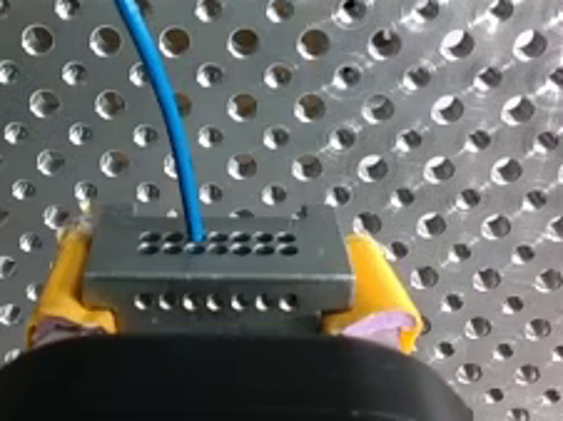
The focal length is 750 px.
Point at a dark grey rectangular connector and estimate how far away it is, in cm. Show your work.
Location: (252, 280)
Edge pixels: (85, 270), (350, 270)
Size in the image = 350 - 85 = 265 px
Real size ~ 3.8 cm
Distance from the camera = focal length * real size / size in the image = 750 * 3.8 / 265 = 10.8 cm
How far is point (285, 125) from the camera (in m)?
0.226
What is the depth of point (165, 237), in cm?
11.5
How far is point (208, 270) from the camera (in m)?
0.109
